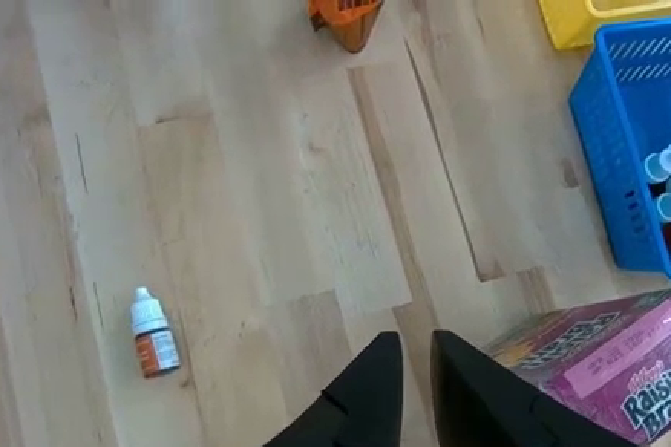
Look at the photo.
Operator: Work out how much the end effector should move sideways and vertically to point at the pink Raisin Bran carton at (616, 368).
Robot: Right 75 mm, down 40 mm
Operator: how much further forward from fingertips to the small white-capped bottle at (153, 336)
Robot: 135 mm
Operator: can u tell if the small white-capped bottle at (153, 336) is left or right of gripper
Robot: Left
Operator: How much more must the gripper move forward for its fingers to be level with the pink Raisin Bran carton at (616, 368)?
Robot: 61 mm
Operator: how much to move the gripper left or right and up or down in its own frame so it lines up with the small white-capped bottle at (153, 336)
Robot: Left 128 mm, down 66 mm
